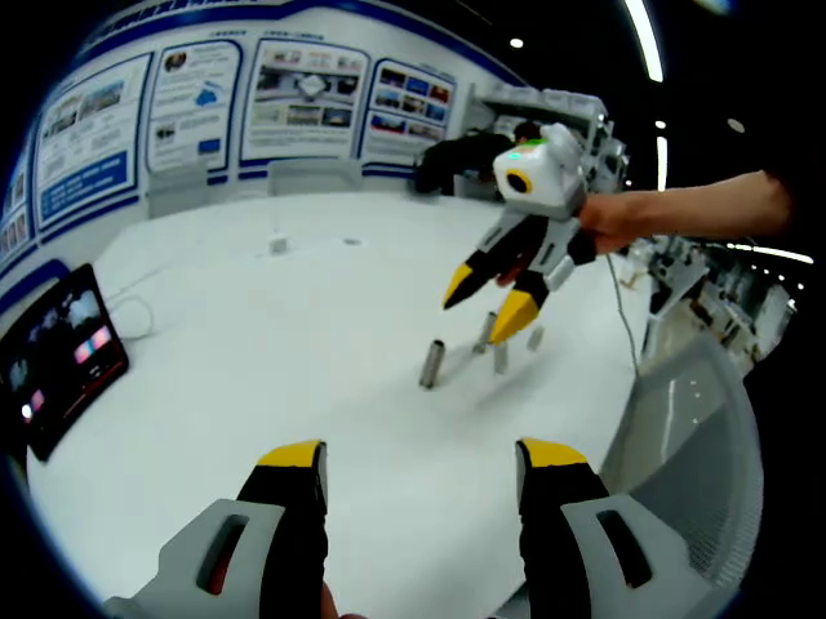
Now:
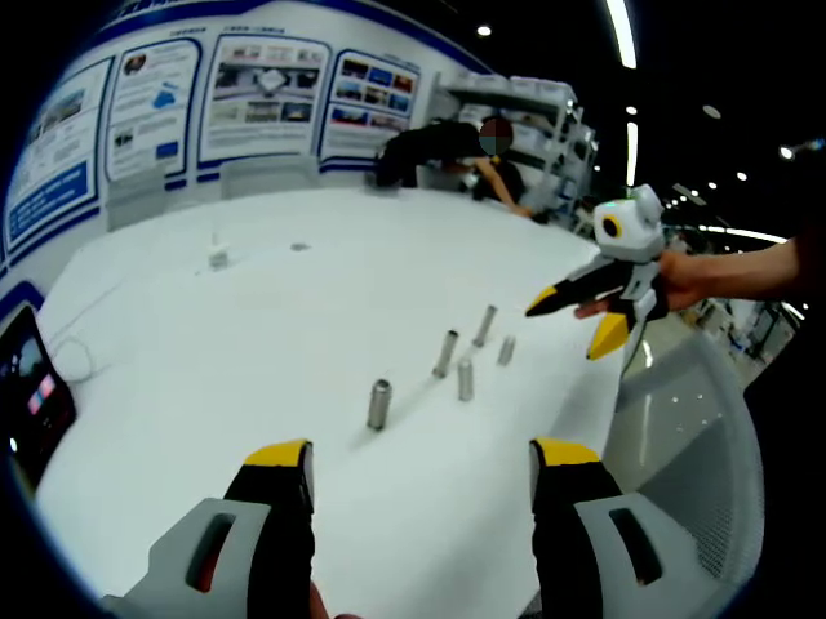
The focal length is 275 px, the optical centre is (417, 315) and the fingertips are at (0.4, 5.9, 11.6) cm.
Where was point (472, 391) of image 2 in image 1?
[507, 368]
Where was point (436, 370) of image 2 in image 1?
[477, 347]
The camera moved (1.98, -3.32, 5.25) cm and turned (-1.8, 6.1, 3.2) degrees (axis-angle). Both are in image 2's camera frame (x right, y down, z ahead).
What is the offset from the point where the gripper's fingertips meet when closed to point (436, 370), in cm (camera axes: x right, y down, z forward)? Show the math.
Same point in image 1: (477, 347)
Lens distortion: small
With the camera's turn undone = (477, 347) rotated by (1.8, -6.1, -3.2) degrees = (448, 335)
Disparity in y = 335 - 370 = -35 px
Pixels from centre = 335 - 315 = 20 px
Depth = (focal length · move down - pixels from centre · move ahead) / disparity = (275 · (-3.32) - 20 · 5.25) / (-35) = (-913 - 105) / (-35) = -1018 / (-35) = 29.1 cm
Right of the camera = (x - centre x) · depth / focal length = (436 - 417) · 29.1 / 275 = 2.0 cm
Down from the camera = (y - centre y) · depth / focal length = (370 - 315) · 29.1 / 275 = 5.8 cm
Offset = (right, down, depth) - fingertips = (2.0, 5.8, 29.1) - (0.4, 5.9, 11.6) = (1.6, -0.1, 17.5) cm
If I closed now, would that point be between the fingertips? no
